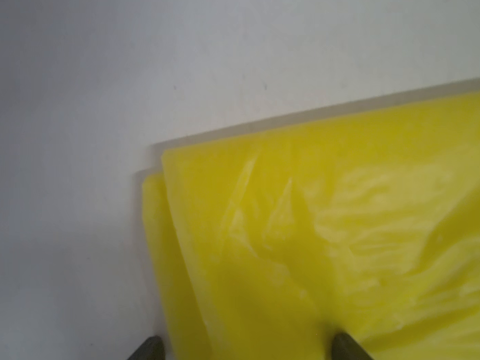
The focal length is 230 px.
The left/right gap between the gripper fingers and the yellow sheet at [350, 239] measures 4.3 cm right.
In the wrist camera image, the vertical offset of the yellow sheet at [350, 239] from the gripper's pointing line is 4.1 cm up.
